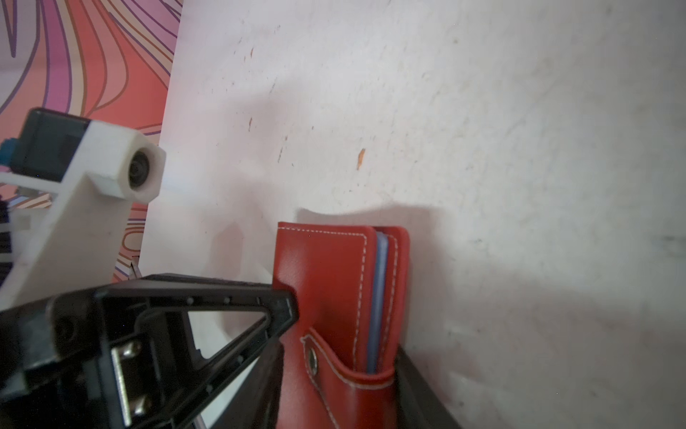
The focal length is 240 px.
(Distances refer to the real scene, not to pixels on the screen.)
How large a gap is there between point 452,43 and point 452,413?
4.84 inches

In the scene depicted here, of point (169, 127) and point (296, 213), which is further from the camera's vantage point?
point (169, 127)

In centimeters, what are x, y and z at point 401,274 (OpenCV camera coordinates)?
(2.6, 2.0, 8.4)

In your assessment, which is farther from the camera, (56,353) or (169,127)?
(169,127)

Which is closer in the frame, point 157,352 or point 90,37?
point 157,352

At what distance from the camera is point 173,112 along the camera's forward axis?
376mm

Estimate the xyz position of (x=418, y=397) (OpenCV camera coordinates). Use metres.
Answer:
(0.024, 0.045, 0.063)

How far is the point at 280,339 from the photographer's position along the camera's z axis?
12.7cm

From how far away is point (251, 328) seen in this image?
0.390 feet

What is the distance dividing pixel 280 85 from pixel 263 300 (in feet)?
0.448

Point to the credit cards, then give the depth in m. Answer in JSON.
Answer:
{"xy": [381, 297], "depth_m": 0.084}

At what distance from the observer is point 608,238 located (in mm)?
60

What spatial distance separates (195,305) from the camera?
0.343ft

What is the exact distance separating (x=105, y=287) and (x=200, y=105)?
0.255 m

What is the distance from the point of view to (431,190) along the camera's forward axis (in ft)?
0.297

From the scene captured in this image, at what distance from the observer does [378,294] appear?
3.30 inches

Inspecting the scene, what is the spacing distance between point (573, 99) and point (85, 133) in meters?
0.182

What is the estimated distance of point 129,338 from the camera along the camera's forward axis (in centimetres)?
9.2
